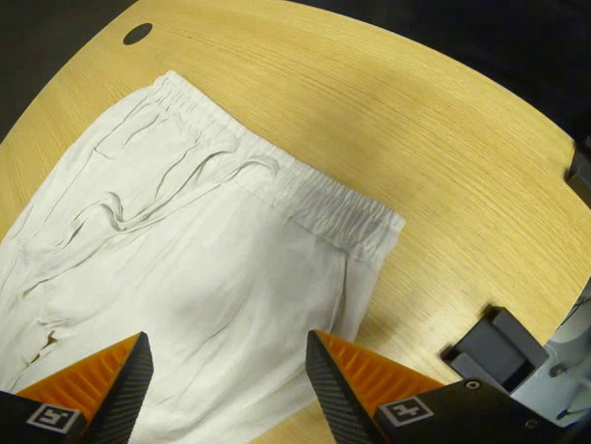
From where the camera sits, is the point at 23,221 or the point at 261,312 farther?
the point at 23,221

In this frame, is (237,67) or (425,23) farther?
(425,23)

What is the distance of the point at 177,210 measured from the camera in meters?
0.231

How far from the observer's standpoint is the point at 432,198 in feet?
0.687

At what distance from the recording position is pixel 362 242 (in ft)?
0.648

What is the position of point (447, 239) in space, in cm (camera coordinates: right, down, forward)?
(10.9, 1.5, 20.0)

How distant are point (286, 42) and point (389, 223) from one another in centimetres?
22.6

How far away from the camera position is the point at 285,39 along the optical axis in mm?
270

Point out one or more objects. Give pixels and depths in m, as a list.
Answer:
- wooden table (448,143): 0.217 m

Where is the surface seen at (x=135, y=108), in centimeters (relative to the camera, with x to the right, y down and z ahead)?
(-15.9, -13.3, 26.6)

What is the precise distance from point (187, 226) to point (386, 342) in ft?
0.571

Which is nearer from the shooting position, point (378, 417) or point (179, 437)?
point (378, 417)

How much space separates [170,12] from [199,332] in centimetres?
46.7

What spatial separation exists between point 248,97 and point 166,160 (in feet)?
0.324

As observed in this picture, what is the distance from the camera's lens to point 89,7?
0.991ft

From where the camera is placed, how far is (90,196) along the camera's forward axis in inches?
10.28

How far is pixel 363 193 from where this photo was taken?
0.717 feet

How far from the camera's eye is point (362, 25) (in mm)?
262
